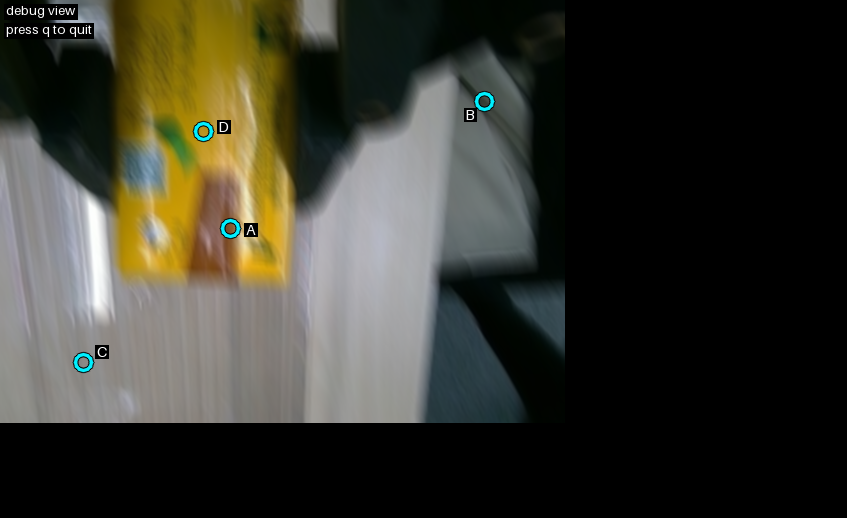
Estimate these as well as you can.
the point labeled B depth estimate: 30.9cm
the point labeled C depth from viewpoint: 22.1cm
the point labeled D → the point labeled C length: 21.4cm
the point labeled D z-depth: 6.8cm
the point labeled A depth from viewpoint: 7.3cm
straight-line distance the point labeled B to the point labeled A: 30.2cm
